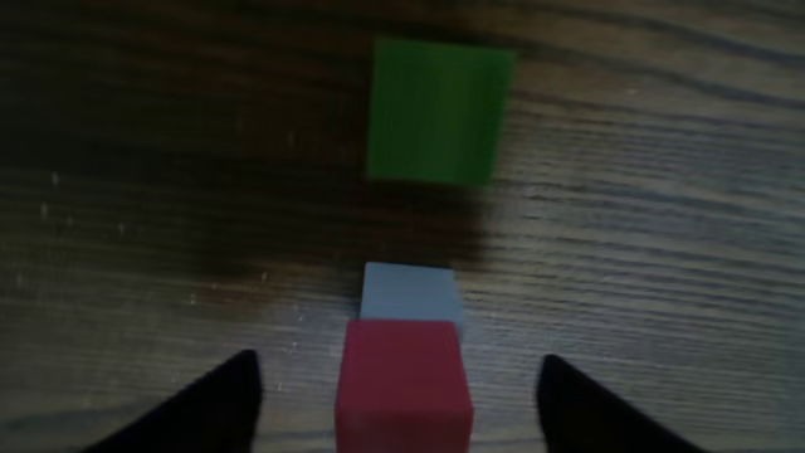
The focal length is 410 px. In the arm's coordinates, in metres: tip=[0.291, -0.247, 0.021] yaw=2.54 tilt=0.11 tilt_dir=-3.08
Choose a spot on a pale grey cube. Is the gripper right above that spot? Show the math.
Pale grey cube: at (409, 292)
Going straight down, the gripper lands at: (392, 299)
Offset right in the picture ≈ 0.004 m
Offset up in the picture ≈ 0.011 m
Picture right, in the arm's axes = (cos(yaw), sin(yaw)) = (cos(2.54), sin(2.54)) = (-0.824, 0.566)
Picture up, in the arm's axes = (-sin(yaw), cos(yaw)) = (-0.566, -0.824)
Move = offset right × picture right + offset up × picture up = 0.004 × (-0.824, 0.566) + 0.011 × (-0.566, -0.824) = (-0.010, -0.007) m
Goal = tip + move = (0.291, -0.247) + (-0.010, -0.007) = (0.281, -0.254) m
Distance to move = √((-0.010)² + (-0.007)²) = 0.012 m
Lined up (within 0.02 m)? 0.012 < 0.02, so yes
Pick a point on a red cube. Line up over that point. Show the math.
Red cube: at (403, 385)
Going straight down, the gripper lands at: (392, 299)
Offset right in the picture ≈ 0.002 m
Offset up in the picture ≈ 0.012 m (measured parallel to the ground, though from here the point appears below the landing spot)
Picture right, in the arm's axes = (cos(yaw), sin(yaw)) = (cos(2.54), sin(2.54)) = (-0.824, 0.566)
Picture up, in the arm's axes = (-sin(yaw), cos(yaw)) = (-0.566, -0.824)
Move = offset right × picture right + offset up × picture up = 0.002 × (-0.824, 0.566) + 0.012 × (-0.566, -0.824) = (-0.008, -0.009) m
Goal = tip + move = (0.291, -0.247) + (-0.008, -0.009) = (0.283, -0.256) m
Distance to move = √((-0.008)² + (-0.009)²) = 0.012 m
Lined up before the move (within 0.02 m)? 0.012 < 0.02, so yes
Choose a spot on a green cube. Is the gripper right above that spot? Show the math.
Green cube: at (439, 112)
Going straight down, the gripper lands at: (392, 299)
Offset right in the picture ≈ 0.009 m
Offset up in the picture ≈ 0.061 m
Picture right, in the arm's axes = (cos(yaw), sin(yaw)) = (cos(2.54), sin(2.54)) = (-0.824, 0.566)
Picture up, in the arm's axes = (-sin(yaw), cos(yaw)) = (-0.566, -0.824)
Move = offset right × picture right + offset up × picture up = 0.009 × (-0.824, 0.566) + 0.061 × (-0.566, -0.824) = (-0.042, -0.045) m
Goal = tip + move = (0.291, -0.247) + (-0.042, -0.045) = (0.249, -0.292) m
Distance to move = √((-0.042)² + (-0.045)²) = 0.062 m
Lined up (within 0.02 m)? 0.062 ≥ 0.02, so no
